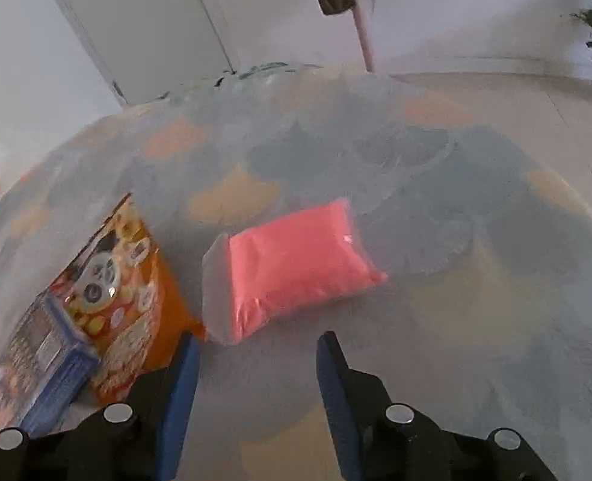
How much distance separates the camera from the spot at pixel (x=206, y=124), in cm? I'd say 26.8cm.
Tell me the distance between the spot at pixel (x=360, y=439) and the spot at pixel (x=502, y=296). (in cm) Around 10.2cm.
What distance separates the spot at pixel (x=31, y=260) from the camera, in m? I'd estimate 0.234m.
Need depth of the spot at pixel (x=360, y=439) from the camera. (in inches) I'd say 2.8in.
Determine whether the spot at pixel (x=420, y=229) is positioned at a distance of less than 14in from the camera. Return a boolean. true
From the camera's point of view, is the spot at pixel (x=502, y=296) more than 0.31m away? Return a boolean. false
